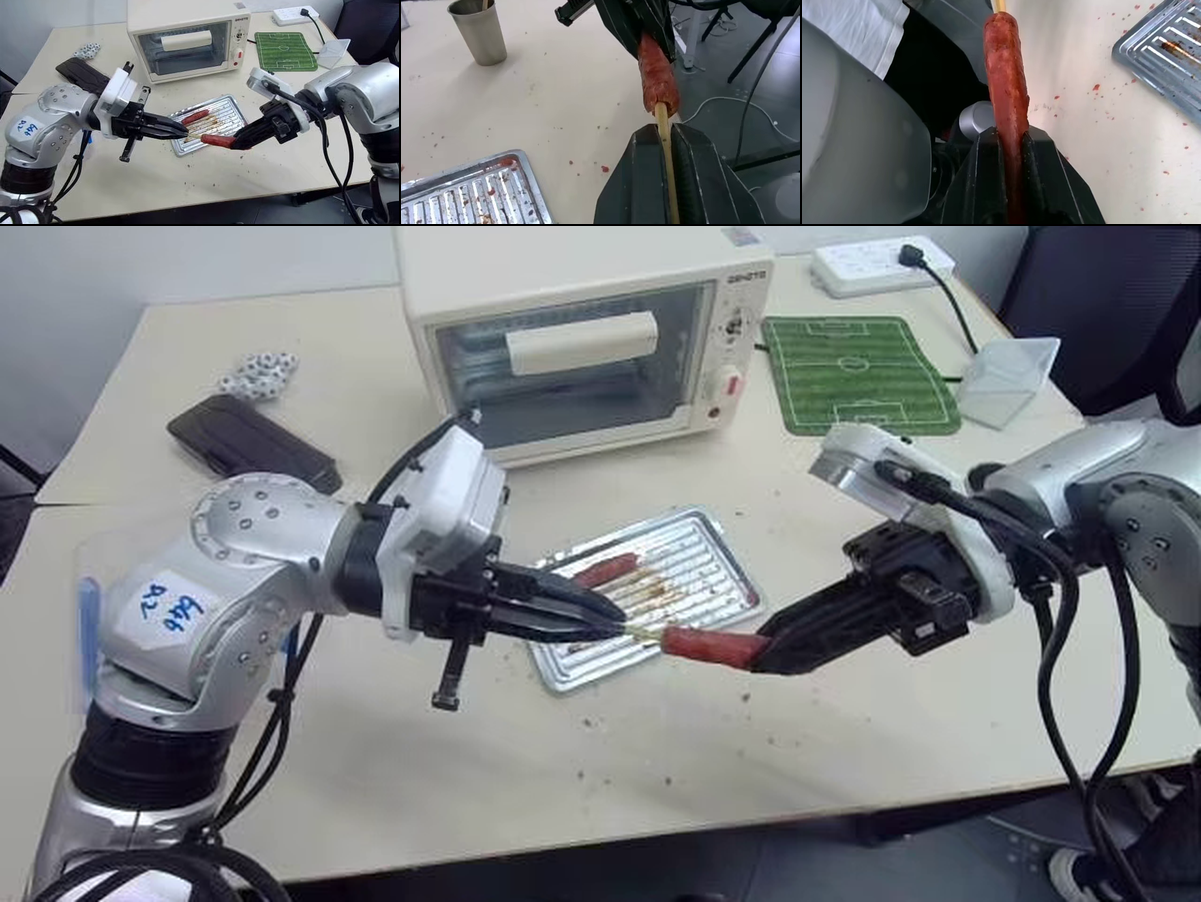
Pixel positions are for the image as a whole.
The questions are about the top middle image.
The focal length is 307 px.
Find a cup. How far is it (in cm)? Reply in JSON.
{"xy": [478, 32], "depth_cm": 41.6}
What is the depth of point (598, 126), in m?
0.354
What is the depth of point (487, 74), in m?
0.438
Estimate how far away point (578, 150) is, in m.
0.325
